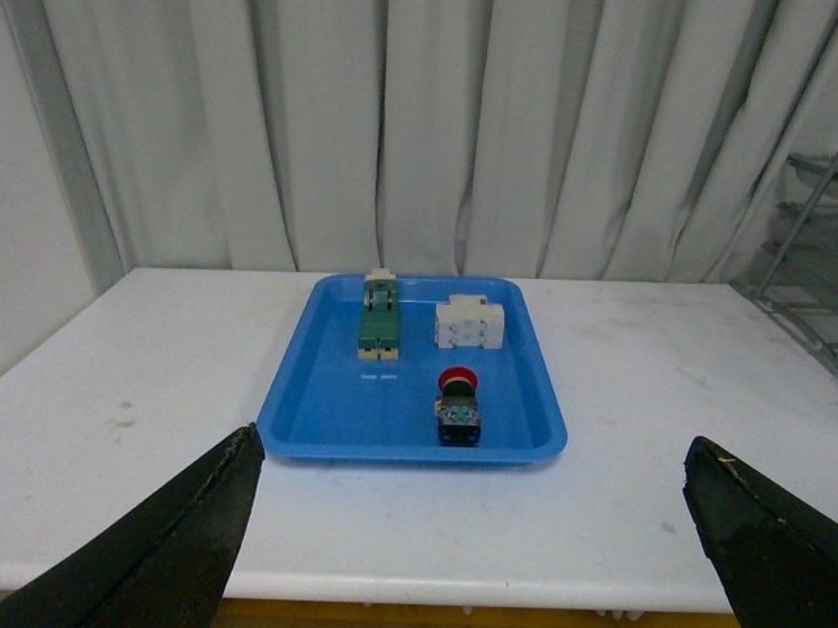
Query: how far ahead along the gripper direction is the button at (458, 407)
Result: 286 millimetres
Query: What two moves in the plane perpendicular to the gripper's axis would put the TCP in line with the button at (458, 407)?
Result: right 27 millimetres / down 228 millimetres
